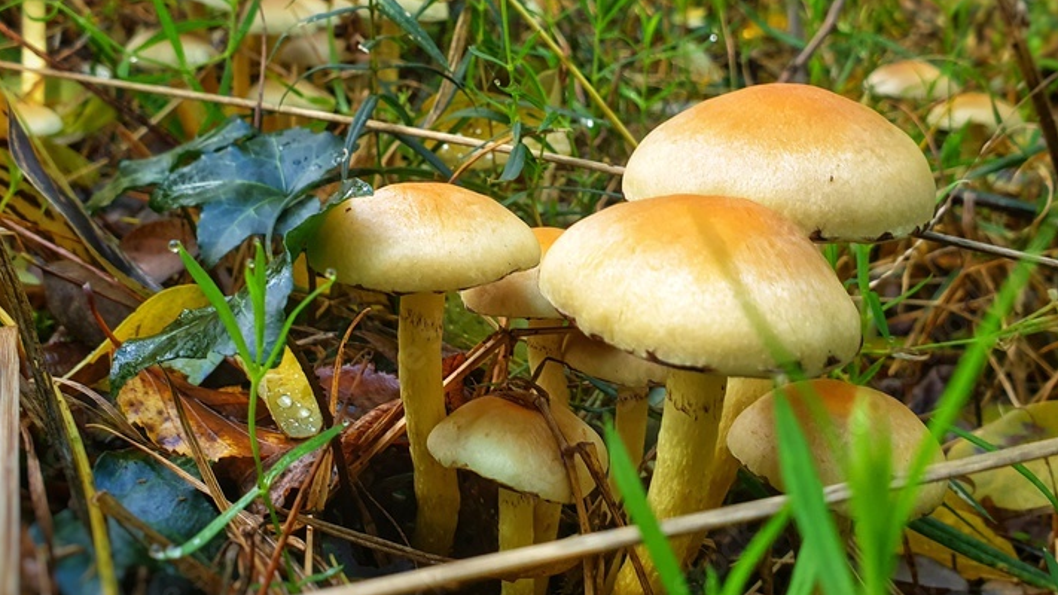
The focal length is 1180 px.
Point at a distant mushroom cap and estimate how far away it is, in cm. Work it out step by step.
Pixel: (793, 161)
Edge pixels: (645, 140), (933, 182)
Apparent span = √((933 − 645)² + (182 − 140)²) = 291 px
True span ≈ 4.7 cm
Distance = focal length × true span / apparent span = 1180 × 4.7 / 291 = 19.1 cm
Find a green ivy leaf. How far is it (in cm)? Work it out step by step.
Pixel: (253, 188)
Edge pixels: (159, 210), (347, 152)
Apparent span = √((347 − 159)² + (210 − 152)²) = 197 px
True span ≈ 3.7 cm
Distance = focal length × true span / apparent span = 1180 × 3.7 / 197 = 22.2 cm
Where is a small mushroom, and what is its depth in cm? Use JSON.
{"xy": [697, 329], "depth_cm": 15.9}
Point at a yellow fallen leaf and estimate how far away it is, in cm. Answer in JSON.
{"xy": [1046, 472], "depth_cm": 23.6}
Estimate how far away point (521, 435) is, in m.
0.19
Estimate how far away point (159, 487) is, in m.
0.18
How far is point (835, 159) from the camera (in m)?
0.19
